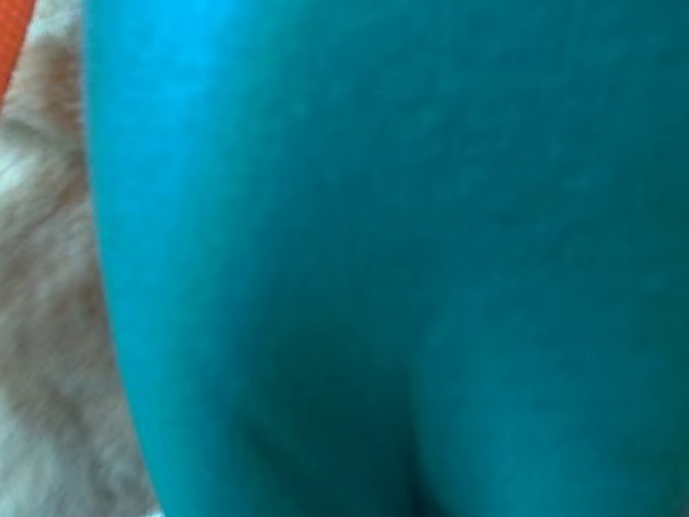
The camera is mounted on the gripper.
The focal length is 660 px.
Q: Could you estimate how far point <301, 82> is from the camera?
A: 5.3 cm
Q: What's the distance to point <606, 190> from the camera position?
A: 5.7 cm
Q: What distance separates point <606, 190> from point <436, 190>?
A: 1.4 cm
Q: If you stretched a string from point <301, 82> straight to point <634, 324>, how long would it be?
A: 3.6 cm
